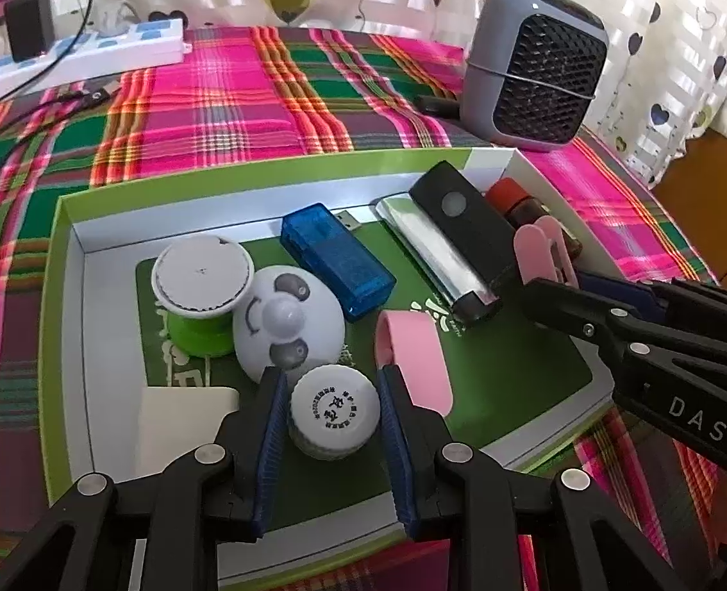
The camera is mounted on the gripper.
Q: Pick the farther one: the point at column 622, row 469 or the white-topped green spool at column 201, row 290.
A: The point at column 622, row 469.
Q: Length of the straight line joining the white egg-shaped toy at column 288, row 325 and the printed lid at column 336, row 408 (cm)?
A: Around 3.0cm.
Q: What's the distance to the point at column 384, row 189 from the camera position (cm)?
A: Around 19.4cm.
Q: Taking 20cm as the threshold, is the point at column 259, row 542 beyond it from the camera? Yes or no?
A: No.
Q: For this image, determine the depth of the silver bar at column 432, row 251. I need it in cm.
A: Around 17.8cm.
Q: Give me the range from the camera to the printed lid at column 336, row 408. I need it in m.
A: Around 0.111m.
